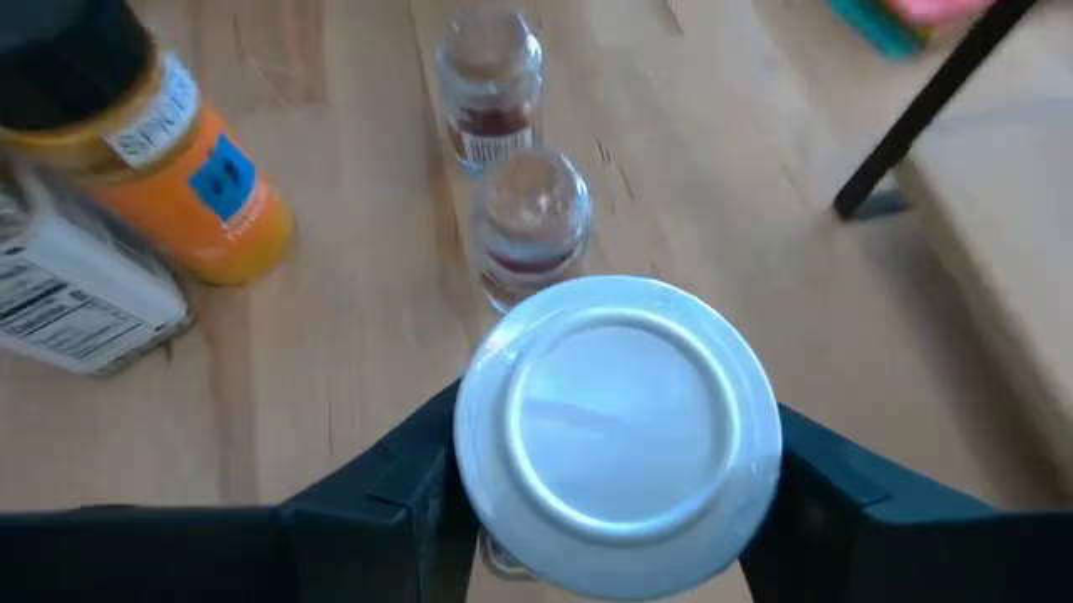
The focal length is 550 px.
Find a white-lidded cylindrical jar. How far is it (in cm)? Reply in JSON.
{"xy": [619, 439], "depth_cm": 7.2}
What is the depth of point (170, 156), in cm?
16.1
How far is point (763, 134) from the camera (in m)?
0.258
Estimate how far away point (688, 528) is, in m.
0.068
